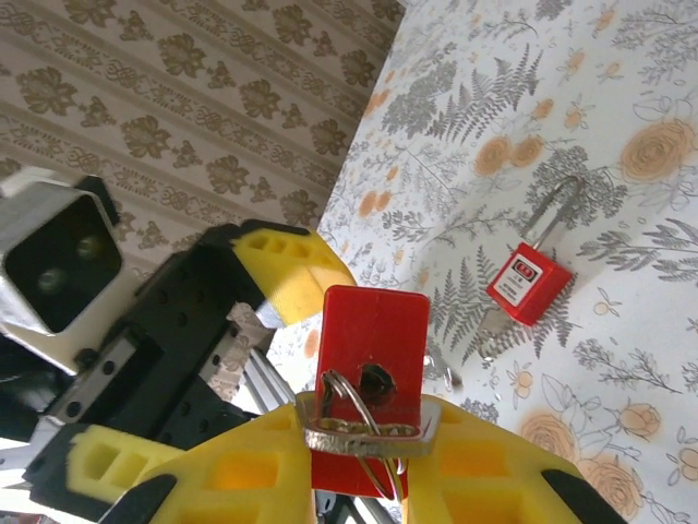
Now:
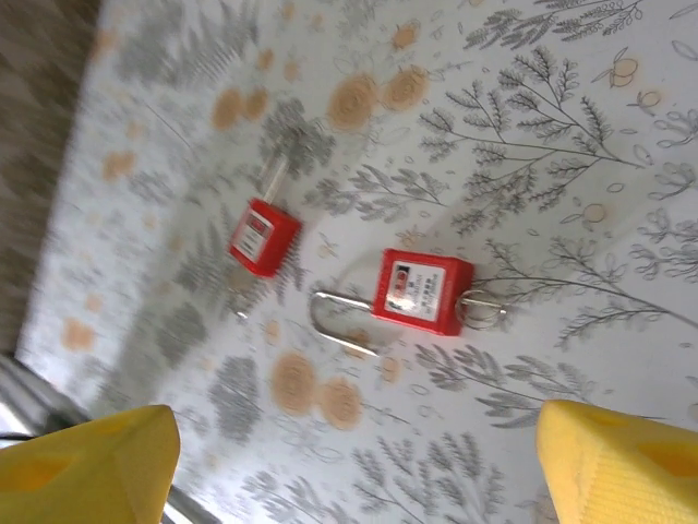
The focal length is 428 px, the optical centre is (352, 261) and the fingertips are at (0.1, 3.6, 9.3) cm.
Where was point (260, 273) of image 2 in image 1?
[520, 319]
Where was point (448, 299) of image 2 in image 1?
out of view
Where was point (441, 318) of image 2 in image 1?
out of view
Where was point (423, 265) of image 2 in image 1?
out of view
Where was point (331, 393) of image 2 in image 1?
[595, 469]
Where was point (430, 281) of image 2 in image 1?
out of view
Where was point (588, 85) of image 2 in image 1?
out of view
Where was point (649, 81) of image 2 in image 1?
out of view
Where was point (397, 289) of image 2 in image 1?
out of view
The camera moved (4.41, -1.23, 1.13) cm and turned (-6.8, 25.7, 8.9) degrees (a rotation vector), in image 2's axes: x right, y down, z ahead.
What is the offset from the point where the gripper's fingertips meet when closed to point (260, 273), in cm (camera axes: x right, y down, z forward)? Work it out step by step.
In image 1: (520, 319)
Lens distortion: small
Without the rotation = (520, 319) rotated by (6.8, -25.7, -8.9) degrees = (323, 255)
Parallax in x = 323 - 260 = 63 px
Pixels from centre = 323 - 352 = -29 px
Depth = (focal length * move right - pixels from centre * move ahead) / parallax = (428 * 4.41 - (-29) * 1.13) / 63 = (1887.48 - (-32.77)) / 63 = 1920.25 / 63 = 30.5 cm
Right of the camera = (x - centre x) * depth / focal length = (260 - 352) * 30.5 / 428 = -6.6 cm
Down from the camera = (y - centre y) * depth / focal length = (273 - 261) * 30.5 / 428 = 0.9 cm
Offset = (right, down, depth) - fingertips = (-6.6, 0.9, 30.5) - (0.1, 3.6, 9.3) = (-6.7, -2.7, 21.2) cm
Between the fingers? no
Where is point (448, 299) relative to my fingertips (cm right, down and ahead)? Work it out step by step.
In image 1: out of view, so can't triangulate
Estimated depth ≈ 20.7 cm
Right of the camera = (x - centre x) * depth / focal length = (448 - 352) * 20.7 / 428 = 4.6 cm
Down from the camera = (y - centre y) * depth / focal length = (299 - 261) * 20.7 / 428 = 1.8 cm
Offset = (right, down, depth) - fingertips = (4.6, 1.8, 20.7) - (0.1, 3.6, 9.3) = (4.5, -1.8, 11.4) cm
Between the fingers? no
